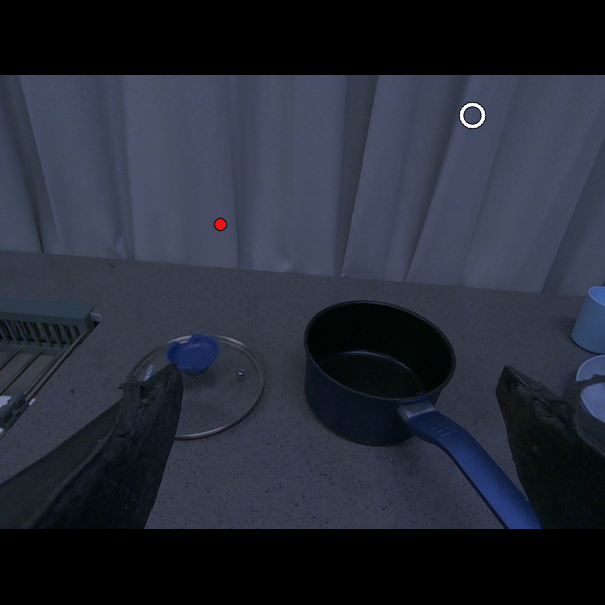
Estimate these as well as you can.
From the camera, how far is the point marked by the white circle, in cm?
54.5 centimeters

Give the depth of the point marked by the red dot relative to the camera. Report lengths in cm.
68.5 centimeters

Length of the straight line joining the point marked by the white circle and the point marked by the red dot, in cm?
43.9 centimeters

